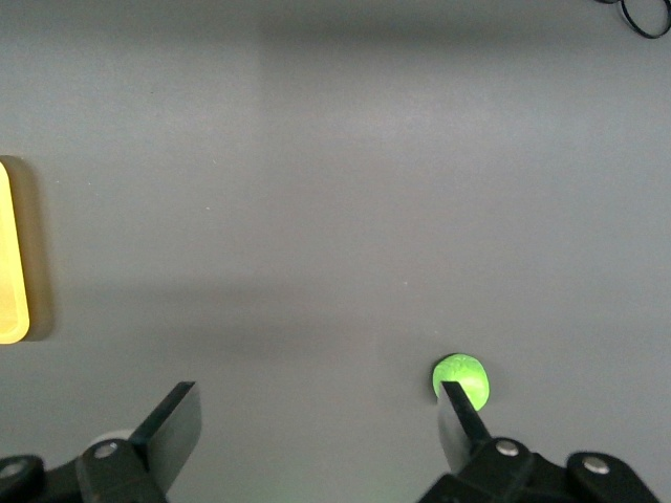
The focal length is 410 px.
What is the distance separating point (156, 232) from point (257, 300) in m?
0.168

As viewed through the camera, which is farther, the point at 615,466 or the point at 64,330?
the point at 64,330

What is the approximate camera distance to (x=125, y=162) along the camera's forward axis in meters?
0.542

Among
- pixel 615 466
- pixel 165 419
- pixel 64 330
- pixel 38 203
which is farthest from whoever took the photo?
pixel 64 330

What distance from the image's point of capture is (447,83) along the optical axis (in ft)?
1.708

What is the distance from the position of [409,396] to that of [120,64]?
0.608 m

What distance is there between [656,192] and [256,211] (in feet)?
1.789

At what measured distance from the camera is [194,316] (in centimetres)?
58.4

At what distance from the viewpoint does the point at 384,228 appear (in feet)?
1.830

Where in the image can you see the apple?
(461,378)

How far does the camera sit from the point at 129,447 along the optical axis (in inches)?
4.28

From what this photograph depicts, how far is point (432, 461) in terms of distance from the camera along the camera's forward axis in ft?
2.062

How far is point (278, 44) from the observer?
1.682 feet

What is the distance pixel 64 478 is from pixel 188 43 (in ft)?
1.764

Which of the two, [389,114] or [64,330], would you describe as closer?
[389,114]

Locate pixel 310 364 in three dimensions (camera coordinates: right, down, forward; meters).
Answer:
(-0.040, 0.164, 0.597)

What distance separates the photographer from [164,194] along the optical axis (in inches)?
21.64

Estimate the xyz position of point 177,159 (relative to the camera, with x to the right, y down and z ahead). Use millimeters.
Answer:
(-215, -125, 541)
